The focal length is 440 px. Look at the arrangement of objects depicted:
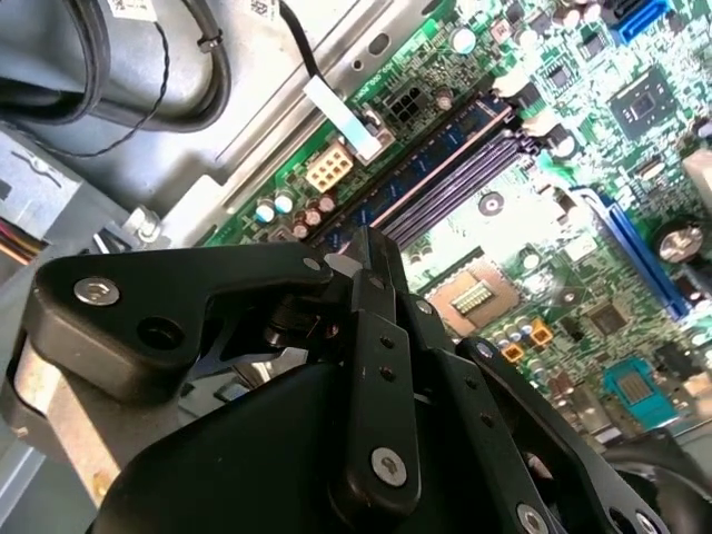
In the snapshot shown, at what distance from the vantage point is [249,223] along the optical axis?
207mm

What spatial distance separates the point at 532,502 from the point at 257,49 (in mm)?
182

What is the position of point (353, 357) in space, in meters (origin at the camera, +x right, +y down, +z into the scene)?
(0.000, 0.017, 0.083)

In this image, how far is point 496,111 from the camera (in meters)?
0.15

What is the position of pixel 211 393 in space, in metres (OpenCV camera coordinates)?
(-0.092, 0.082, 0.283)

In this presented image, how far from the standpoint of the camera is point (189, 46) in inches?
7.03

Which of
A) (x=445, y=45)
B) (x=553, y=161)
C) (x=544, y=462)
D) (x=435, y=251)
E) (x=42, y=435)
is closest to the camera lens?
(x=42, y=435)

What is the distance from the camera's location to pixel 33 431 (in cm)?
7.3

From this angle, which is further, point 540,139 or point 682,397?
point 682,397

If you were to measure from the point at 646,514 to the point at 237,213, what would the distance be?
7.08 inches

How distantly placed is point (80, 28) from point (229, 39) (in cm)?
5.4

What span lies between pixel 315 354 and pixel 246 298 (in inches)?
0.97

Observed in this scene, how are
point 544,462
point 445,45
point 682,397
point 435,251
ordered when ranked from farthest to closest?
point 682,397, point 435,251, point 445,45, point 544,462

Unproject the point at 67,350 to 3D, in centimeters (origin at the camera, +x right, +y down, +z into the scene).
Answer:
(-4.2, 1.2, 6.4)

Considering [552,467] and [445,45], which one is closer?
[552,467]

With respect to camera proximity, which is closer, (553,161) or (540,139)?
(540,139)

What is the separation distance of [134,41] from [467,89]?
0.449ft

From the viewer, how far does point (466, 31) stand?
0.16m

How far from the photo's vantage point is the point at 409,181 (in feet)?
0.56

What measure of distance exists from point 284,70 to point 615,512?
0.18 meters

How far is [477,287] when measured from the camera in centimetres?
23.0

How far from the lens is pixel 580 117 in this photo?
18.5cm

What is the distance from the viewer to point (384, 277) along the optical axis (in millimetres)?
125
